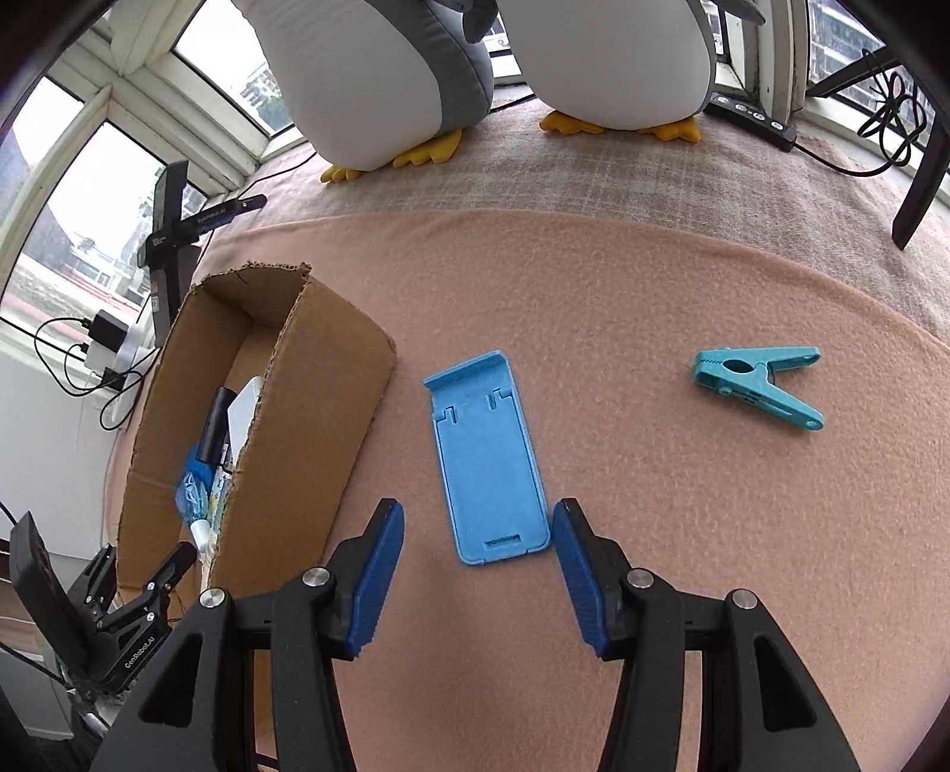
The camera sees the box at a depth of 0.126 m.
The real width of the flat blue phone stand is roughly 0.037 m.
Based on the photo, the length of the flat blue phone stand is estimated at 0.079 m.
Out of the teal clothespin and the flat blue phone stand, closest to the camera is the teal clothespin.
